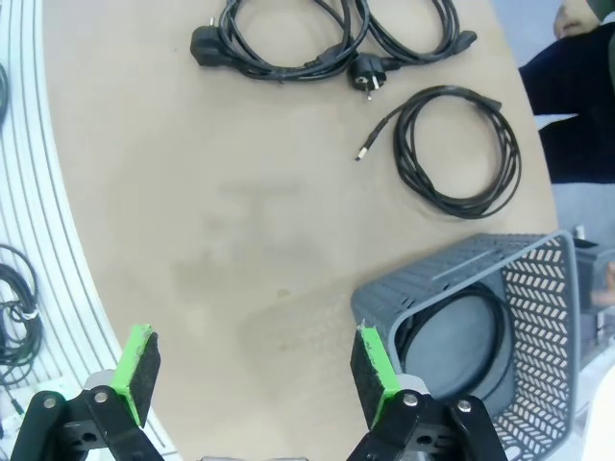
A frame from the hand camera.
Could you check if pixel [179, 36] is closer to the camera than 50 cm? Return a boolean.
true

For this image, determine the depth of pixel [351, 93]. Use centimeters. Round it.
Roughly 35 cm from the viewpoint.

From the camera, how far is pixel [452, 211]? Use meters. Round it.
The depth is 0.38 m.

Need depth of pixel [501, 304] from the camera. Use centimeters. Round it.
Roughly 40 cm.

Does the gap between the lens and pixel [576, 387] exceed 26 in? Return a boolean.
false

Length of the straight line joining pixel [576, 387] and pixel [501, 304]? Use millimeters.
Around 153 mm.

